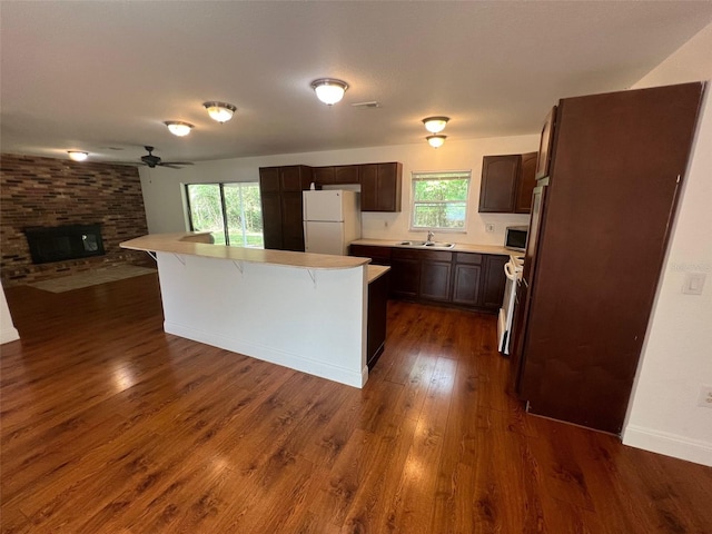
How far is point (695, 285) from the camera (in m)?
1.58
